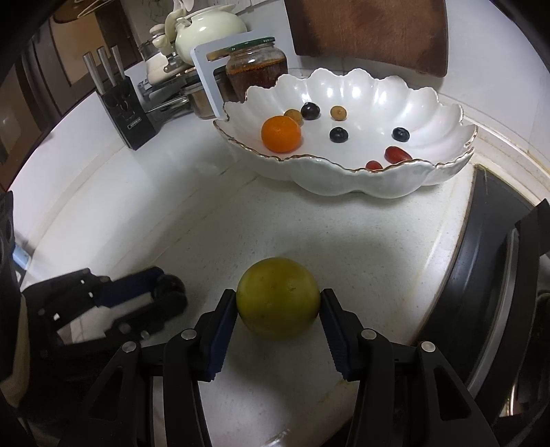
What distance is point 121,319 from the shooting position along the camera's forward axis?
8.9 centimetres

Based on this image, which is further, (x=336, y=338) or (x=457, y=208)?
(x=457, y=208)

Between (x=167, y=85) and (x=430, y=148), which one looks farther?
(x=167, y=85)

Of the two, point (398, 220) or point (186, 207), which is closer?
point (398, 220)

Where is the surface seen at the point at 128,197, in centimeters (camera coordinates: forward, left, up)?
(28.7, 25.2, 6.5)

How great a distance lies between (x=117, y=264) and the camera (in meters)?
0.20

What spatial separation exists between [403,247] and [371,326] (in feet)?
0.22

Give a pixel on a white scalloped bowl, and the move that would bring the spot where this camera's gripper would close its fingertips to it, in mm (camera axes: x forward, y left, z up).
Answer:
(343, 179), offset (-8, -39, 71)

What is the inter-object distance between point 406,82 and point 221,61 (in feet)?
1.01

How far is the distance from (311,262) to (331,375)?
3.19 inches

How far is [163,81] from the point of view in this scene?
1.169 feet

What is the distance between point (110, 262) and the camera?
20.5 cm

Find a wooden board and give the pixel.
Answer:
(367, 31)

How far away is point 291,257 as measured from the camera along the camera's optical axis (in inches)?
6.30

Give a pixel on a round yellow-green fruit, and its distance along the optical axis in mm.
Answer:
[278, 295], 98 mm

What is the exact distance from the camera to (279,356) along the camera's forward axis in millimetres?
118

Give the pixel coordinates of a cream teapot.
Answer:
[206,29]

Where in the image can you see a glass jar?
(256, 65)

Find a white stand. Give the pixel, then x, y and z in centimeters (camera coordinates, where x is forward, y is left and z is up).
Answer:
(206, 82), at (27.5, 12.3, 26.2)

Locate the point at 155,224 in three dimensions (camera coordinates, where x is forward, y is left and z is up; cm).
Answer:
(22.3, 14.6, 1.4)

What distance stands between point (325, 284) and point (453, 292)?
98 mm

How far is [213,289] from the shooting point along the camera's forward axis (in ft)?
0.52

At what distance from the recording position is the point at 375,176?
0.364 feet
